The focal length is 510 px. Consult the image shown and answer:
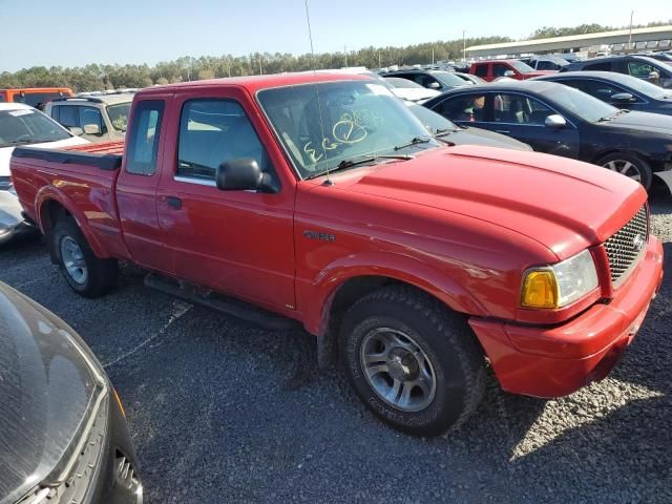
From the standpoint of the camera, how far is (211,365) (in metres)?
3.63

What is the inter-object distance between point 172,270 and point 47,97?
44.0 ft

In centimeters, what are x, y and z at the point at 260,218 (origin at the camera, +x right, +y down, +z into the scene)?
(-44, -20, 301)

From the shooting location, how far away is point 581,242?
7.45 feet

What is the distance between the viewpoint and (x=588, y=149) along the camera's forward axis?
21.5ft

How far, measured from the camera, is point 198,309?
4.50m

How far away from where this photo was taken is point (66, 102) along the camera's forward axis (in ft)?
32.9

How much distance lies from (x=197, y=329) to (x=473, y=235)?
268 cm

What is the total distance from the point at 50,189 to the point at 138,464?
3383 millimetres

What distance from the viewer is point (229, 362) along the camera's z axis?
3.65 meters

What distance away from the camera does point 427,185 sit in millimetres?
2727

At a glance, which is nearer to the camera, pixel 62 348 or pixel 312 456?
pixel 62 348

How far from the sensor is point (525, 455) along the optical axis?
2.60 metres

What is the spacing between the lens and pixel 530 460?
8.41 feet

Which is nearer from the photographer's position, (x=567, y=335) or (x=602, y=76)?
(x=567, y=335)

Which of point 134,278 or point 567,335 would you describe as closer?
point 567,335

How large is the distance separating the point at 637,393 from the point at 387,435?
1.48 meters

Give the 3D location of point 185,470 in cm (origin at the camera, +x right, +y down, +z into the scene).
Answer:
(-80, 117, 270)

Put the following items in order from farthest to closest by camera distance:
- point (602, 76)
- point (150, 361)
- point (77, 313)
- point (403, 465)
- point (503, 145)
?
point (602, 76) → point (503, 145) → point (77, 313) → point (150, 361) → point (403, 465)

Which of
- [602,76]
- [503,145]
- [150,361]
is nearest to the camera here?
[150,361]

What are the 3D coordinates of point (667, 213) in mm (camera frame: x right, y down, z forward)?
(3868, -447, 5930)

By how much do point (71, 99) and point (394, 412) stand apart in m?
9.96

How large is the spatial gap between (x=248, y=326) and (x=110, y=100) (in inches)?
305
